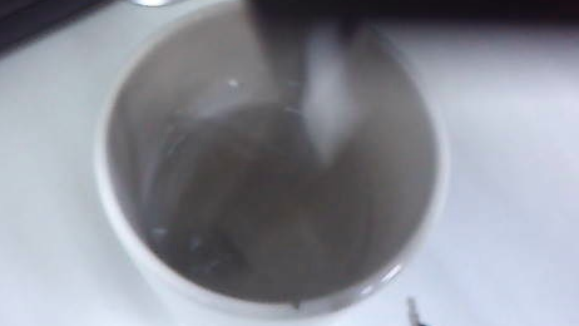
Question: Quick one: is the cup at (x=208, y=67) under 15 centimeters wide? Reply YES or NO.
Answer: YES

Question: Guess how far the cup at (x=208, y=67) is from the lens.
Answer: Maybe 6.5 inches.

